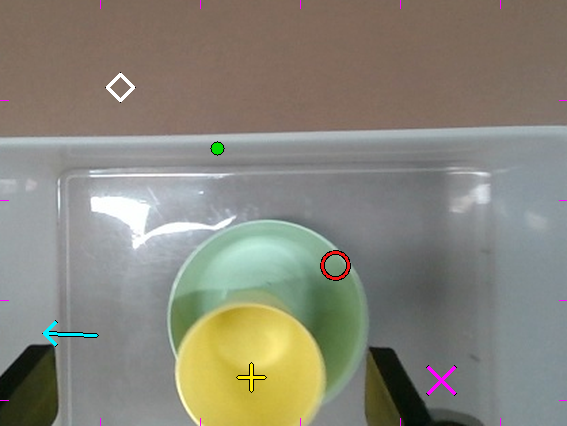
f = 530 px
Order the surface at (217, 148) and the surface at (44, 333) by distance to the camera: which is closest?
the surface at (217, 148)
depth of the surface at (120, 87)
35.5 cm
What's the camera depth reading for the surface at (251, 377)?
33.7 cm
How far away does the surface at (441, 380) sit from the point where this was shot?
37.4 cm
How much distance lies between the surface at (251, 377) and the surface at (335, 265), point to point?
9.0 cm
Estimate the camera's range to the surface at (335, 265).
35.5 cm
